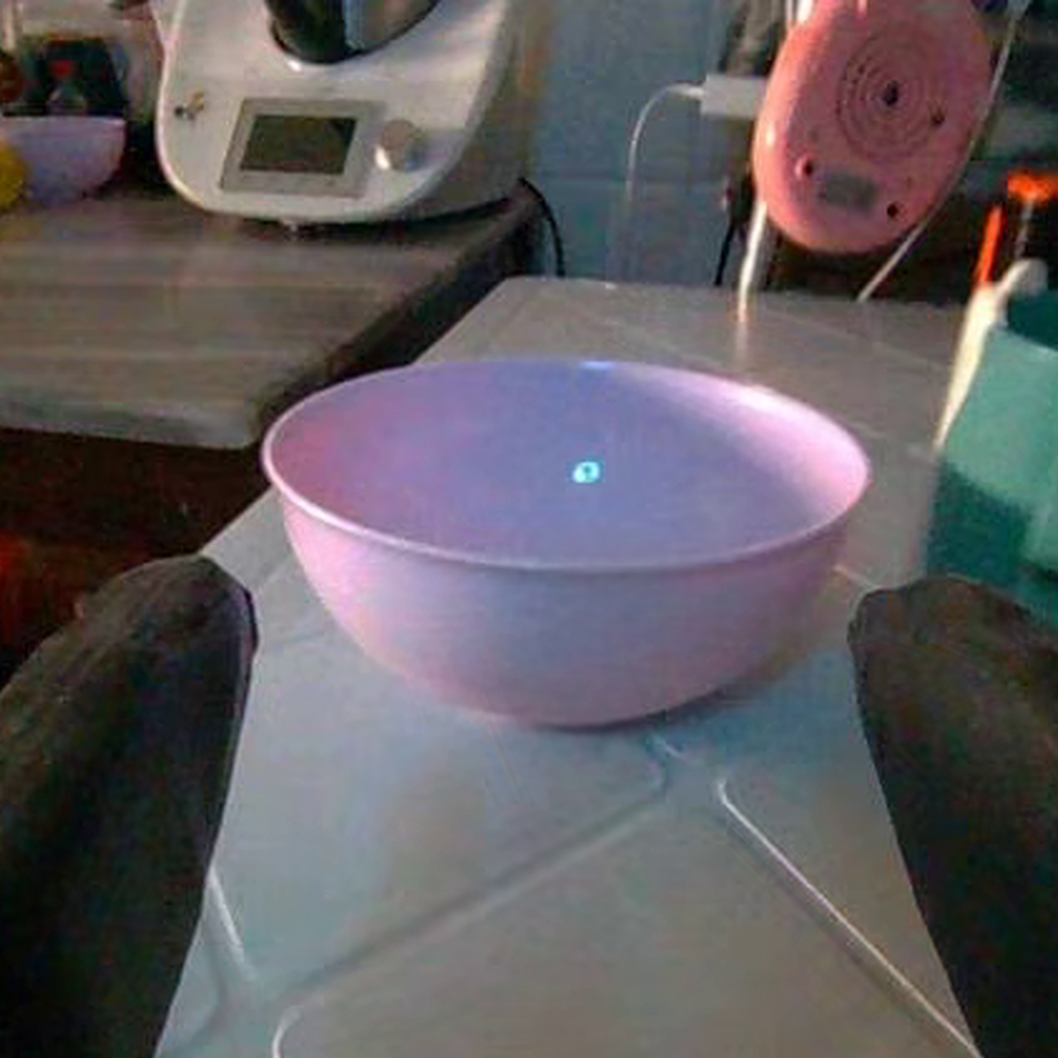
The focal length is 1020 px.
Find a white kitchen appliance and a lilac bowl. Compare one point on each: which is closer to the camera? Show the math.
White kitchen appliance: pixel (340, 104), depth ~ 81.2 cm
Lilac bowl: pixel (564, 529), depth ~ 30.3 cm
Depths: 30.3 < 81.2
Answer: lilac bowl
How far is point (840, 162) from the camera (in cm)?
60.1
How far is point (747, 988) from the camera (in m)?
0.17
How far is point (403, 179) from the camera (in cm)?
77.9
